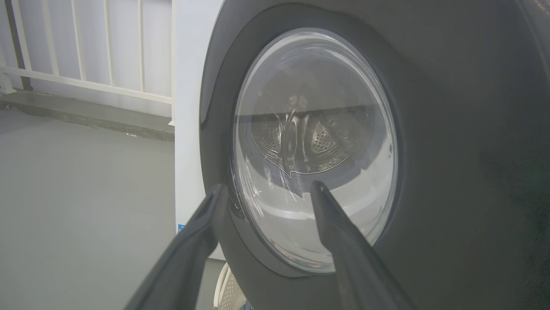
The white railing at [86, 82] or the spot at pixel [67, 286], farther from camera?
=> The white railing at [86, 82].
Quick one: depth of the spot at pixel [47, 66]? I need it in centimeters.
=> 114.6 cm.
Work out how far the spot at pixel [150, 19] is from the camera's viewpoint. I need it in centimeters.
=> 105.3 cm.
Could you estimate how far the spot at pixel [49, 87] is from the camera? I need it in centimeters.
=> 124.9 cm.
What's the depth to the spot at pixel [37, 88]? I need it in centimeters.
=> 125.1 cm.
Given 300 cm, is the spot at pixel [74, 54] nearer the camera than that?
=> Yes.
